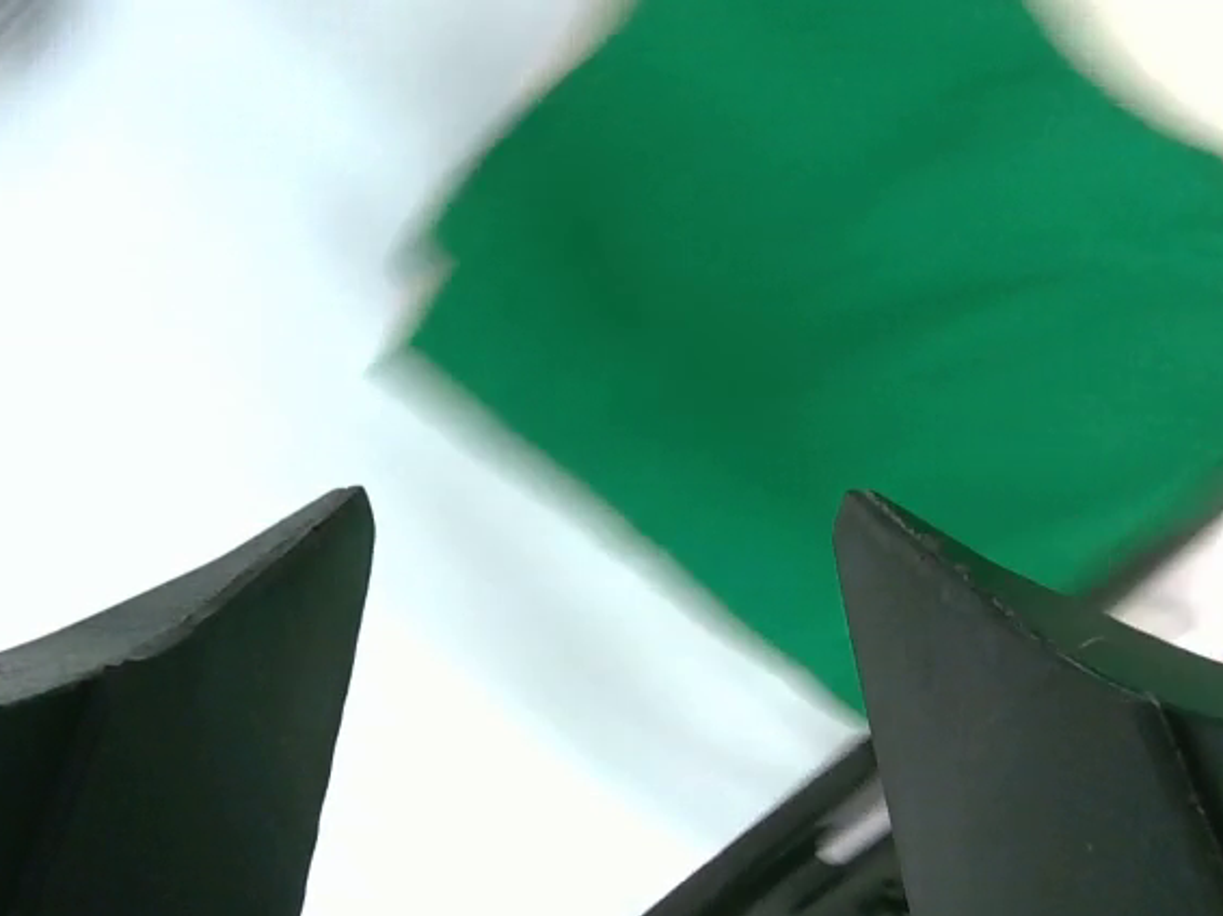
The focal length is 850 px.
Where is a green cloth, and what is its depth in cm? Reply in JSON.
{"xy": [809, 249], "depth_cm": 27.8}
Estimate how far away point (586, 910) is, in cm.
40.2
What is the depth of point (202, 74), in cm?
31.4
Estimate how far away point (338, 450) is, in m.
0.35
